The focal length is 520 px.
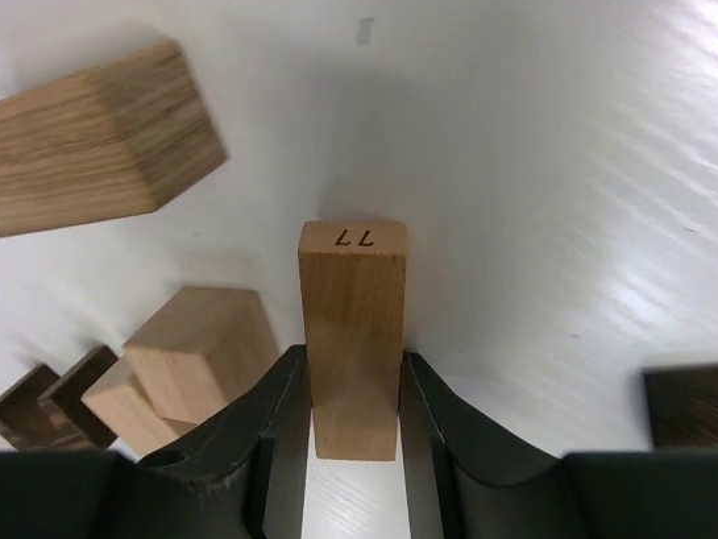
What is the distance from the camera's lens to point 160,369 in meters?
0.144

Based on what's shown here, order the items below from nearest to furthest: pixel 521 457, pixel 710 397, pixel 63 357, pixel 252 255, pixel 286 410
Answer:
1. pixel 521 457
2. pixel 286 410
3. pixel 710 397
4. pixel 252 255
5. pixel 63 357

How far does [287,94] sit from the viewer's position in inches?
4.60

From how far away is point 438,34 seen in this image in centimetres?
9.9

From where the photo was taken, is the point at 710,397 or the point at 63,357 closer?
the point at 710,397

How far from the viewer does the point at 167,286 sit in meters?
0.168

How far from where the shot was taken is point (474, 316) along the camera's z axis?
13.2 cm

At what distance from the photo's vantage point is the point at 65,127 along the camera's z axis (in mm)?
106

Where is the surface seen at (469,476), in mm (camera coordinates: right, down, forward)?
(13, 24, 60)

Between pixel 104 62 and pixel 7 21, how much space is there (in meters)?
0.029

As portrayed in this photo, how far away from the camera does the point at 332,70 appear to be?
110 mm

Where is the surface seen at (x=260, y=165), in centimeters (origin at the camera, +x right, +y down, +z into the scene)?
(-2.5, -2.6, 13.0)

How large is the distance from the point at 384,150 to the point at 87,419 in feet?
0.494

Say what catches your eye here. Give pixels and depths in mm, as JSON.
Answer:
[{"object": "dark brown block", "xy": [709, 405], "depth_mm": 121}, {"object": "tan cube", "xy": [189, 359], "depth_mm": 137}, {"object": "numbered brick", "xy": [353, 339], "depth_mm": 128}]

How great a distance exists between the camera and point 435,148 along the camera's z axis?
4.40 inches

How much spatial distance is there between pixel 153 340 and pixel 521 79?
11.3 centimetres

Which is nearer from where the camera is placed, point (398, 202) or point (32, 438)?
point (398, 202)
